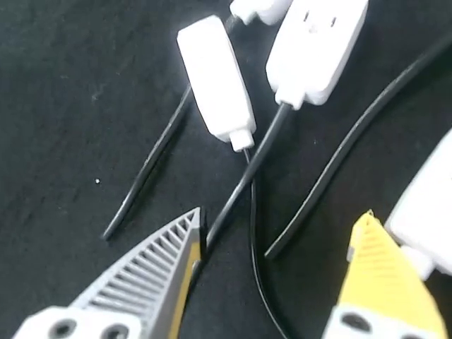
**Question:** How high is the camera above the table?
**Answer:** around 0.149 m

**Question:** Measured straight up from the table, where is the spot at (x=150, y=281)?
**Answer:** around 0.064 m

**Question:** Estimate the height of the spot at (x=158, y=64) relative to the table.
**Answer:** around 0.000 m

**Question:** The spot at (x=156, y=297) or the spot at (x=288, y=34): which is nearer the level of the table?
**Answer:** the spot at (x=288, y=34)

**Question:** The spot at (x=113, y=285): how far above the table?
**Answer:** around 0.069 m

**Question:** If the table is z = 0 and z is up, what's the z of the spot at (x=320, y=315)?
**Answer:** around 0.000 m

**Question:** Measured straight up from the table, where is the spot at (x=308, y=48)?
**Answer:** around 0.019 m

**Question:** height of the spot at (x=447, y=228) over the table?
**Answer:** around 0.021 m

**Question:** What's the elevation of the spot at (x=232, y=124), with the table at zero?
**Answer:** around 0.023 m

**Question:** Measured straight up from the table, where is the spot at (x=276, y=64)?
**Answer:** around 0.019 m

